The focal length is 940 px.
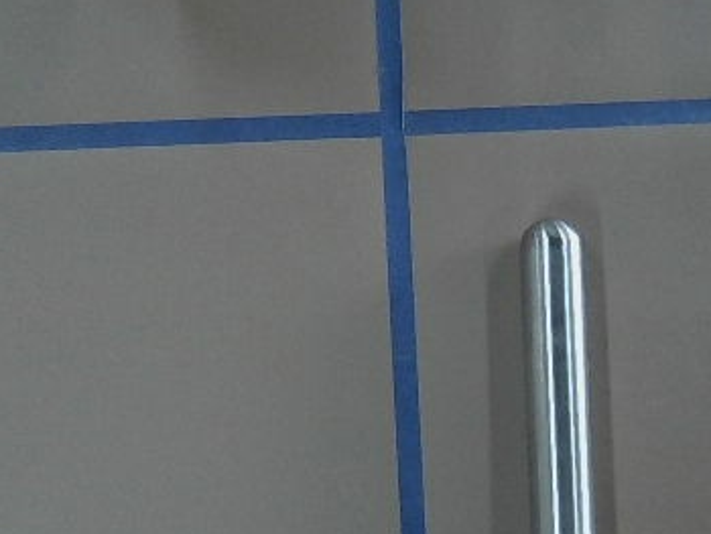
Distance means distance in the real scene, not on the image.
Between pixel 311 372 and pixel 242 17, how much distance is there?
14.2 cm

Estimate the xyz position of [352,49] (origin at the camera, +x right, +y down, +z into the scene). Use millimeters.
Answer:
(-1, -86, 375)

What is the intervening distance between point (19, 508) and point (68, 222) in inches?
4.41

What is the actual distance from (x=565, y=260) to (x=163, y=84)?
170 mm

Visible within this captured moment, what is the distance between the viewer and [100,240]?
1.221ft

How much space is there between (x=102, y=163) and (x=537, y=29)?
0.586 ft

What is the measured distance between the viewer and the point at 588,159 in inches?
14.73

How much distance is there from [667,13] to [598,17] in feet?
0.092

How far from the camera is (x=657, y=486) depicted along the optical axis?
1.216ft

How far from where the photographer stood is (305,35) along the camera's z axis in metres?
0.375

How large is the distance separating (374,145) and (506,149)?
0.052 m

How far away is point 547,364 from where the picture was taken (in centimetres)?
35.8

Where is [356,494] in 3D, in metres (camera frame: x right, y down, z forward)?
(0.000, 0.089, 0.370)

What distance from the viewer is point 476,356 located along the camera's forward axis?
1.220 feet

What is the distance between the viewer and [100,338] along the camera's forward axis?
1.218 feet

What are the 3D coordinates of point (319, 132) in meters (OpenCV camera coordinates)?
(-0.014, -0.053, 0.374)

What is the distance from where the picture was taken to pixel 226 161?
1.225ft

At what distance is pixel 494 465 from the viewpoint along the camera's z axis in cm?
37.1
